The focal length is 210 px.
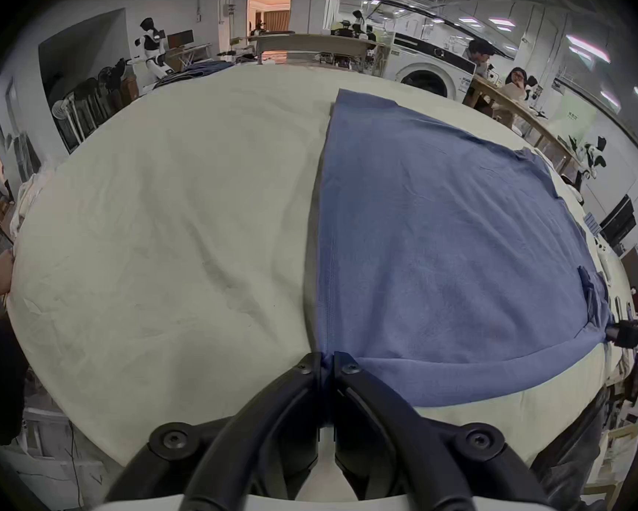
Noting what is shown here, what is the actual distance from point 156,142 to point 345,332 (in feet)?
1.17

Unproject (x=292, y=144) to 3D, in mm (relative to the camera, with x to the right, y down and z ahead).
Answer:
(-31, -129, 222)

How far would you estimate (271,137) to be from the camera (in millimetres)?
229

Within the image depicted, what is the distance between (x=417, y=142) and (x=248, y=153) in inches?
9.03

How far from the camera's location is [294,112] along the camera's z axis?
0.28 meters

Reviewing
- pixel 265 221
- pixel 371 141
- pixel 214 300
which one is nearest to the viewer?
pixel 214 300

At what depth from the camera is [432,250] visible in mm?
187

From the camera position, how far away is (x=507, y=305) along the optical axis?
0.542ft

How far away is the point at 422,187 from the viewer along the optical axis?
21.7 cm

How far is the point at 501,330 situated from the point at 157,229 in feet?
1.14

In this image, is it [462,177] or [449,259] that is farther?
[462,177]

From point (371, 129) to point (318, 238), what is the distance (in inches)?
7.71

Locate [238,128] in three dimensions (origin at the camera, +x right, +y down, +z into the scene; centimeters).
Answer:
(-11.0, -17.3, 24.1)

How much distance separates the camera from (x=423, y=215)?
0.664 ft

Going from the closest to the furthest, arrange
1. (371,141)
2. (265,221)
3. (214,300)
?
(214,300) → (265,221) → (371,141)

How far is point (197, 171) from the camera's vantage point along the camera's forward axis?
18.9 cm

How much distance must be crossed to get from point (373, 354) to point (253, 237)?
130mm

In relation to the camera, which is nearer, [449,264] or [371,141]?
[449,264]

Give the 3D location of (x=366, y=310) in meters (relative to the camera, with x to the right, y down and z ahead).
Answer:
(0.037, 0.042, 0.154)

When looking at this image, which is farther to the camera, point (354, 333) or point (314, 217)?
point (314, 217)

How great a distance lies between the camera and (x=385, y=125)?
0.27 m

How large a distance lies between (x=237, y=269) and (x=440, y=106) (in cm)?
75.6

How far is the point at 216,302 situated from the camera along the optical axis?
0.14 metres
